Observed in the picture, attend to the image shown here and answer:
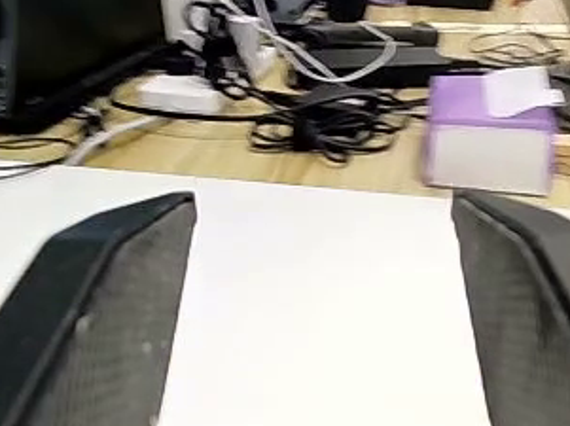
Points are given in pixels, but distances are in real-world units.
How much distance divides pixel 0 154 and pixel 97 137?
7.1 cm

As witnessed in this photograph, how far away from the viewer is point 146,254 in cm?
8.1

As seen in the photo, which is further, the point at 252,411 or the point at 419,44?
the point at 419,44

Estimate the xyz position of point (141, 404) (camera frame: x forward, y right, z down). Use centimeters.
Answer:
(8.3, -2.0, 2.6)

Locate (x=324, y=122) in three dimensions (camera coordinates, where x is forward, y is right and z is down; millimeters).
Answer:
(502, 35, -81)

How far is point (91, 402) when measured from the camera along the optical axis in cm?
6.8

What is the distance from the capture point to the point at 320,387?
261mm

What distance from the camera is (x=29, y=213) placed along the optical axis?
38.6 cm

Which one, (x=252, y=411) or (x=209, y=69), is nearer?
(x=252, y=411)

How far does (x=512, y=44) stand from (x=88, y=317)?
77.4 cm

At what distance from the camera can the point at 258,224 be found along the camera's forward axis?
36.6cm

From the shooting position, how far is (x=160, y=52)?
0.645 meters

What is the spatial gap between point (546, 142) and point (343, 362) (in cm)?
24.0

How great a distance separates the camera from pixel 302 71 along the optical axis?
1.925 feet

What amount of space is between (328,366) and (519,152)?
9.26 inches

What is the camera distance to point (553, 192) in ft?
1.325

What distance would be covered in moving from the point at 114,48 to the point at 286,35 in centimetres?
20.7

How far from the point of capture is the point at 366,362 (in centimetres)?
27.2

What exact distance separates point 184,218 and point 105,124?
18.26 inches

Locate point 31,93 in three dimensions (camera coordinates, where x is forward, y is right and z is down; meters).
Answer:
(0.561, -0.241, -0.115)
